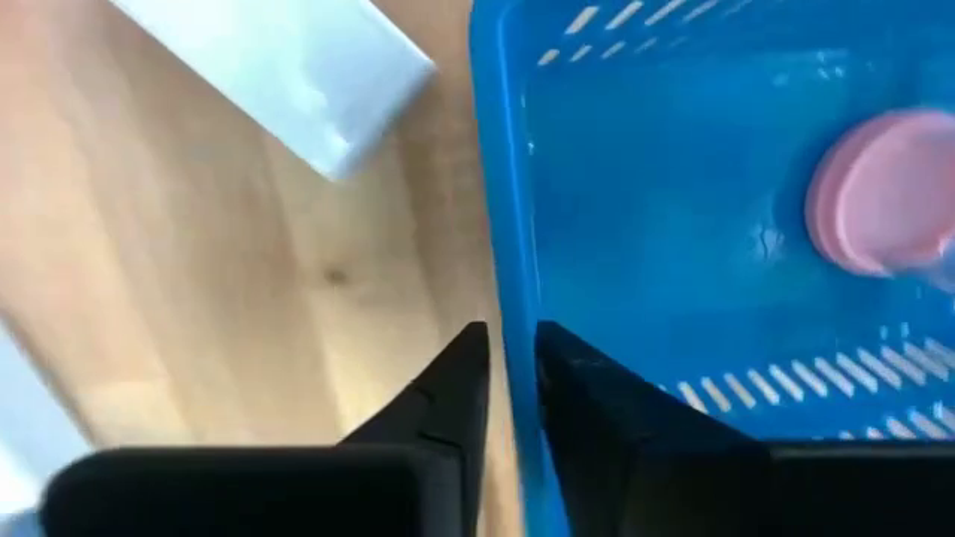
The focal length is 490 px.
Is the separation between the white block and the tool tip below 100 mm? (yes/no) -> yes
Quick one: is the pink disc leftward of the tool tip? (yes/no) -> no
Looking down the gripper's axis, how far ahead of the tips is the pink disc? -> roughly 27 mm
